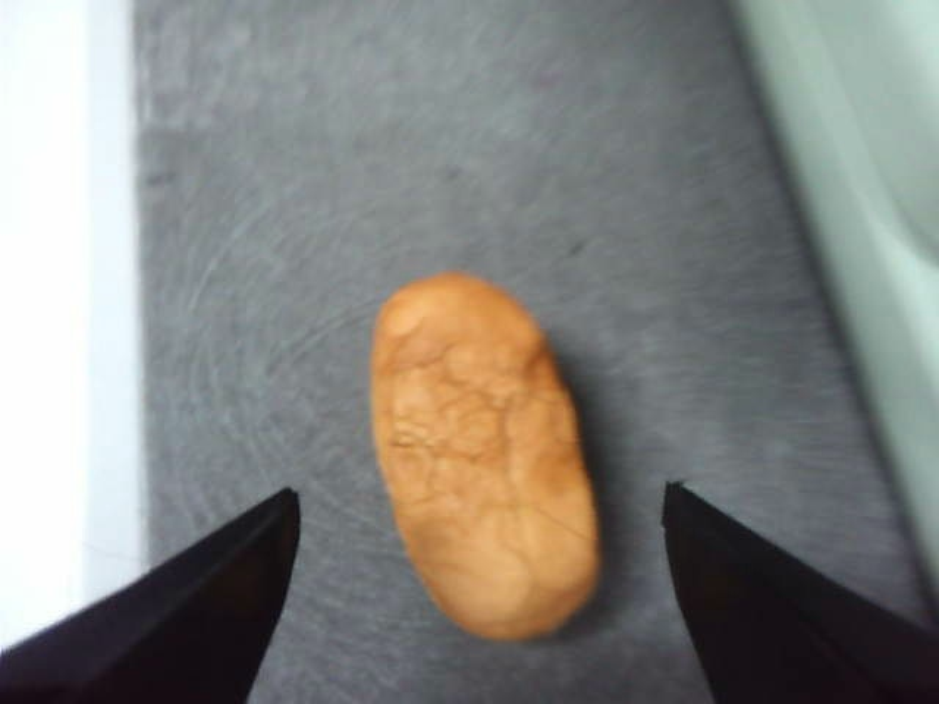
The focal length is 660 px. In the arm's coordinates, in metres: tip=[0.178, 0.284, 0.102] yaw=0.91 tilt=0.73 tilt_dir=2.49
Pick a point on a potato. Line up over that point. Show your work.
Potato: at (484, 456)
Going straight down, the gripper lands at: (484, 525)
Offset right in the picture ≈ 0.001 m
Offset up in the picture ≈ 0.016 m
Picture right, in the arm's axes = (cos(yaw), sin(yaw)) = (cos(0.91), sin(0.91)) = (0.614, 0.790)
Picture up, in the arm's axes = (-sin(yaw), cos(yaw)) = (-0.790, 0.614)
Move = offset right × picture right + offset up × picture up = 0.001 × (0.614, 0.790) + 0.016 × (-0.790, 0.614) = (-0.012, 0.011) m
Target = tip + move = (0.178, 0.284) + (-0.012, 0.011) = (0.166, 0.295) m
Length of the move = √((-0.012)² + 0.011²) = 0.016 m
Lined up before moving (within 0.02 m)? 0.016 < 0.02, so yes
